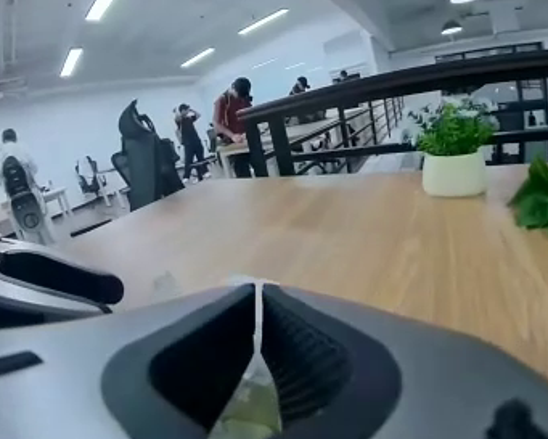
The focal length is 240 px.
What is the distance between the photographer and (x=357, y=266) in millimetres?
318

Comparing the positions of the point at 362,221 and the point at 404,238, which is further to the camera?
the point at 362,221

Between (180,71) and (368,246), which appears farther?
(180,71)

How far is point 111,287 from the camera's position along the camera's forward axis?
0.17 meters

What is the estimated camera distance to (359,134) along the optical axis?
2.50 m

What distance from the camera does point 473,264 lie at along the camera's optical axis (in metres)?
0.25

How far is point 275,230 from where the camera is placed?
18.21 inches

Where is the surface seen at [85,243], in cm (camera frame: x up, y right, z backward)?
(-9.2, -53.0, -59.4)

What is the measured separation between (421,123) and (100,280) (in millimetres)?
534

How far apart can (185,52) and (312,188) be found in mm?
6258

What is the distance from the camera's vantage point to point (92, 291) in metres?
0.17

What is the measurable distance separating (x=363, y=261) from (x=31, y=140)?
6178 mm

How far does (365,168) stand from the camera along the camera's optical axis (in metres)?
2.60

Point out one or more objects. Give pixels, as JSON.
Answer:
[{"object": "pack", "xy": [241, 431]}]

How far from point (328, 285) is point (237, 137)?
2.35m

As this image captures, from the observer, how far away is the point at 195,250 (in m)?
0.46

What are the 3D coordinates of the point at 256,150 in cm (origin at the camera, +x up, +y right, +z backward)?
(31.6, -8.0, -108.2)

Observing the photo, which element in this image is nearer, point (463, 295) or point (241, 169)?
point (463, 295)
